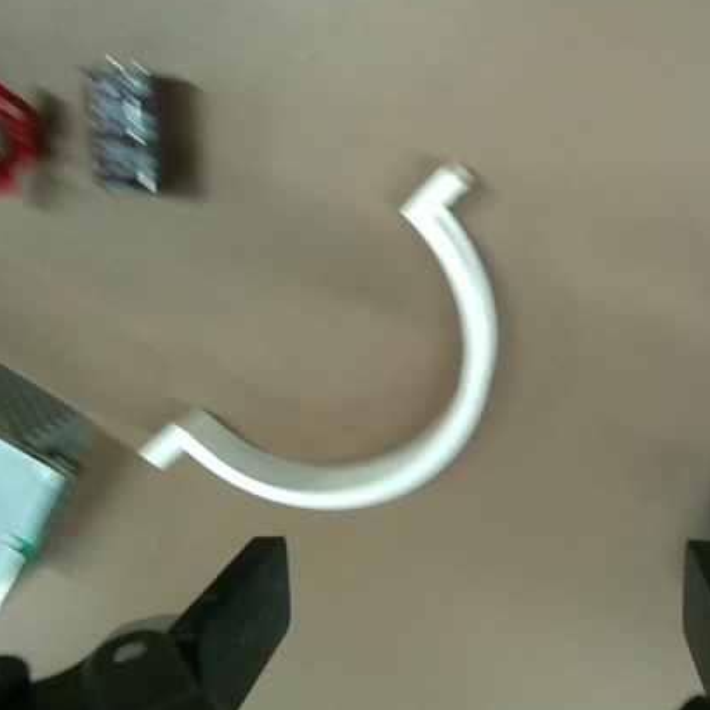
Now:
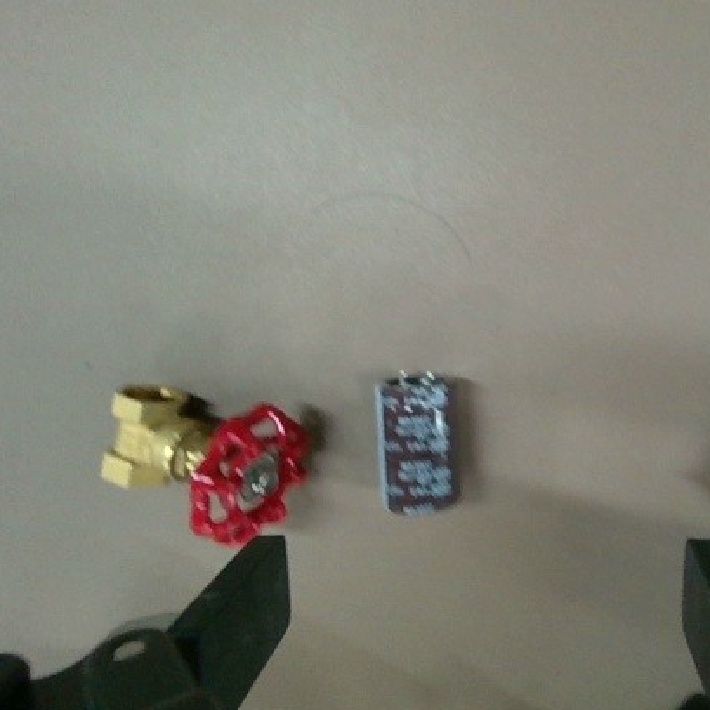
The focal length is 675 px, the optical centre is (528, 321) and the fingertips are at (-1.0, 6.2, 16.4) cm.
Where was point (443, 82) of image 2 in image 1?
out of view
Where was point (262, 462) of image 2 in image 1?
out of view
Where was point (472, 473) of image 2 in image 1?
[187, 171]
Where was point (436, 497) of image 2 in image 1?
[140, 181]
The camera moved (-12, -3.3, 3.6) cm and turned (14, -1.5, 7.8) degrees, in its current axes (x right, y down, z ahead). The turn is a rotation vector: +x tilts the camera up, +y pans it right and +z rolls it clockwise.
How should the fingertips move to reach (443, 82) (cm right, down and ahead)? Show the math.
Match in image 1: out of view, so can't triangulate
Depth by eye ≈ 25.5 cm
Right of the camera = (x - centre x) * depth / focal length = (443 - 528) * 25.5 / 675 = -3.2 cm
Down from the camera = (y - centre y) * depth / focal length = (82 - 321) * 25.5 / 675 = -9.0 cm
Offset = (right, down, depth) - fingertips = (-3.2, -9.0, 25.5) - (-1.0, 6.2, 16.4) = (-2.2, -15.2, 9.1) cm
Between the fingers? no
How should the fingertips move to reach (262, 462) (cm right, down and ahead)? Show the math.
Match in image 1: out of view, so can't triangulate
Depth by eye ≈ 23.8 cm
Right of the camera = (x - centre x) * depth / focal length = (262 - 528) * 23.8 / 675 = -9.4 cm
Down from the camera = (y - centre y) * depth / focal length = (462 - 321) * 23.8 / 675 = 5.0 cm
Offset = (right, down, depth) - fingertips = (-9.4, 5.0, 23.8) - (-1.0, 6.2, 16.4) = (-8.4, -1.2, 7.4) cm
Between the fingers? no
